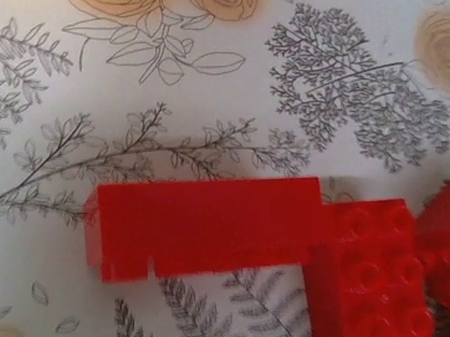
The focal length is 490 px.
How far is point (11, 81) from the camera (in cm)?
15.0
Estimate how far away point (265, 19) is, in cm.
18.1
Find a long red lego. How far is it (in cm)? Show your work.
Position in the image: (363, 276)
Opposite edges: (310, 313), (423, 296)
Apparent span = √((423 − 310)² + (313 − 296)²) = 114 px
True span ≈ 3.5 cm
Distance from the camera = focal length × true span / apparent span = 490 × 3.5 / 114 = 15.0 cm
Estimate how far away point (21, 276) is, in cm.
14.0
